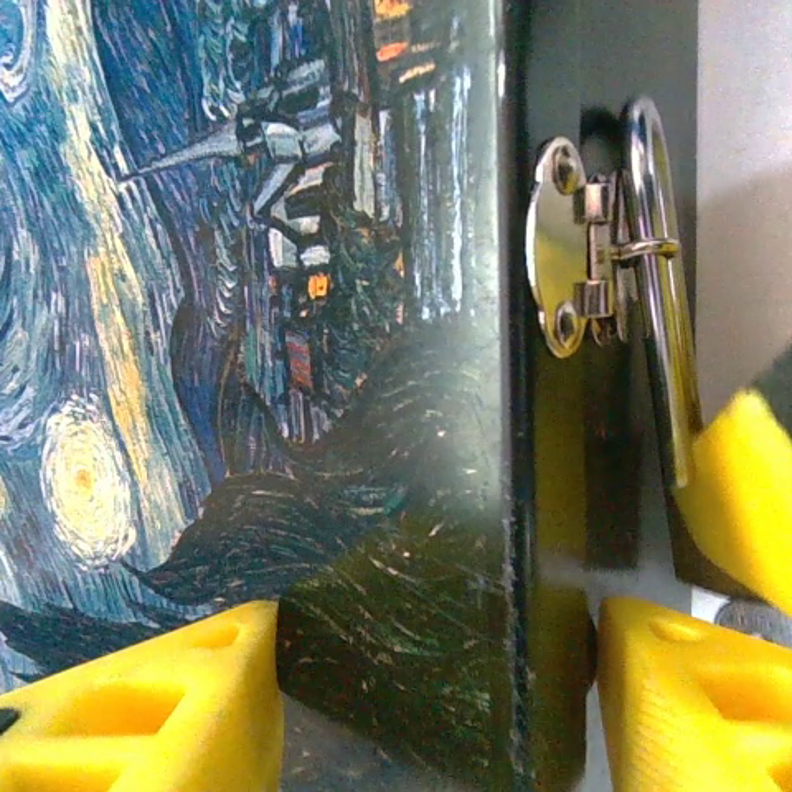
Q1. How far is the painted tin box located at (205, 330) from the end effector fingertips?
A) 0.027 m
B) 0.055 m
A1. B) 0.055 m

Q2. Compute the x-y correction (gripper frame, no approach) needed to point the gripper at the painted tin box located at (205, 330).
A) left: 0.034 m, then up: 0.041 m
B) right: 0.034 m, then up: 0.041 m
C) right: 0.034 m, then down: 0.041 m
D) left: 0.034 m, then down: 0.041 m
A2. A) left: 0.034 m, then up: 0.041 m

